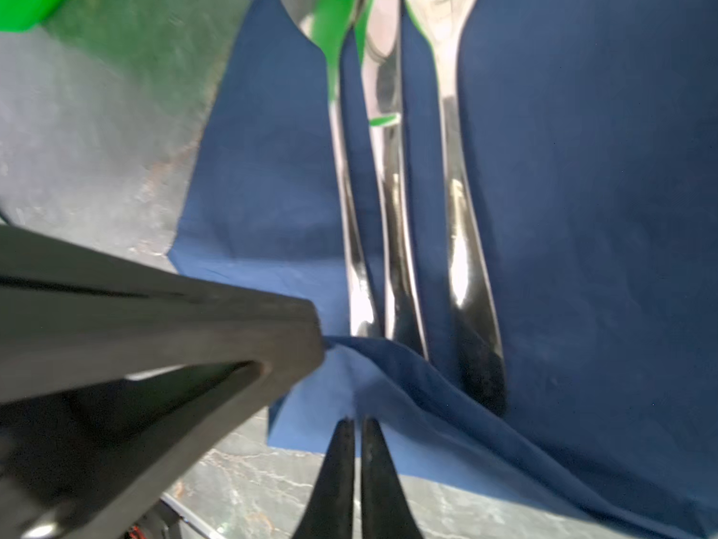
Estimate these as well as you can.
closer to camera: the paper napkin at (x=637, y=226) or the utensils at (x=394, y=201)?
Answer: The paper napkin
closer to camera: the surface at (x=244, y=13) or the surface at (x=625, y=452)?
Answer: The surface at (x=625, y=452)
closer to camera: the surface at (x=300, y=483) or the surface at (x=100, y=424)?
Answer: The surface at (x=100, y=424)
